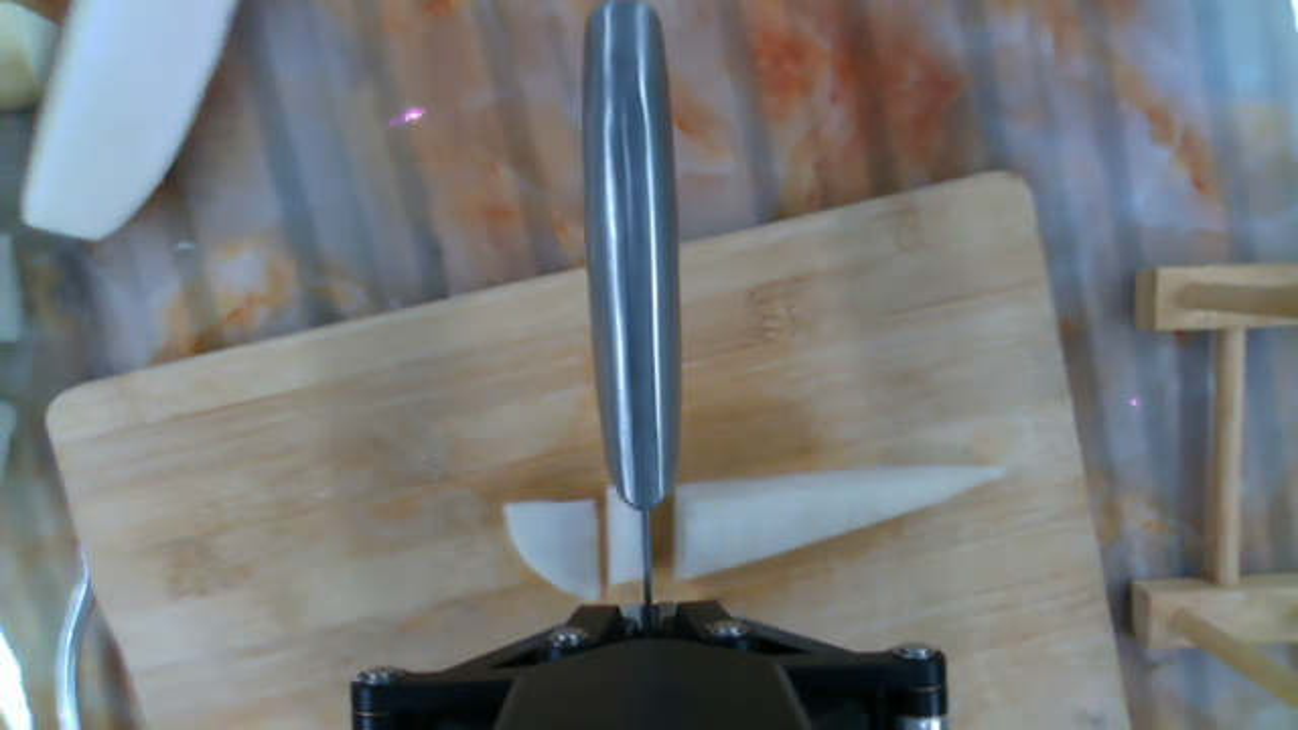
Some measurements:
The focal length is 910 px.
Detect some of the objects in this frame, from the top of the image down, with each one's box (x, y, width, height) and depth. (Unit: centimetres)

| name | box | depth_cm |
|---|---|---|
| white vegetable piece | [20, 0, 217, 239] | 28.9 |
| wooden cutting board | [49, 174, 1079, 554] | 31.2 |
| white vegetable piece | [0, 235, 24, 108] | 31.4 |
| wooden rack | [1132, 266, 166, 442] | 32.6 |
| white vegetable piece | [675, 466, 331, 114] | 29.3 |
| white vegetable piece | [503, 501, 99, 99] | 30.8 |

